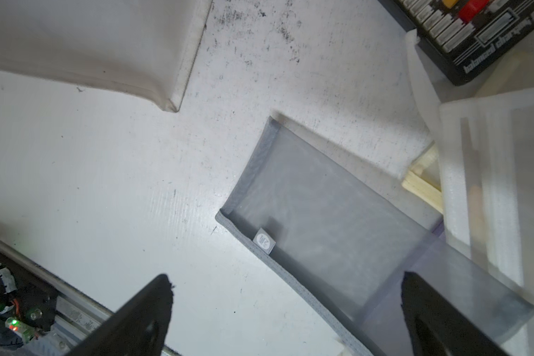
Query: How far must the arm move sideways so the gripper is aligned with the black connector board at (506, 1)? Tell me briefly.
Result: 15.0 cm right, roughly.
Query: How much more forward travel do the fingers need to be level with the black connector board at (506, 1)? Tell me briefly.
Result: Approx. 12.4 cm.
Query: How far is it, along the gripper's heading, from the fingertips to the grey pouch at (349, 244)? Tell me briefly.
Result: About 9.8 cm.
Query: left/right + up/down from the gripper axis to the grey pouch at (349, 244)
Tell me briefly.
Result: Move 6.1 cm right and 7.8 cm down.
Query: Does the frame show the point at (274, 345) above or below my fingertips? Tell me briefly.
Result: In the frame, the point at (274, 345) is below the fingertips.
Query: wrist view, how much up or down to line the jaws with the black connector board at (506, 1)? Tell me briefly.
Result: Go 10.3 cm up.
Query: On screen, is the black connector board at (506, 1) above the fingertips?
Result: Yes.
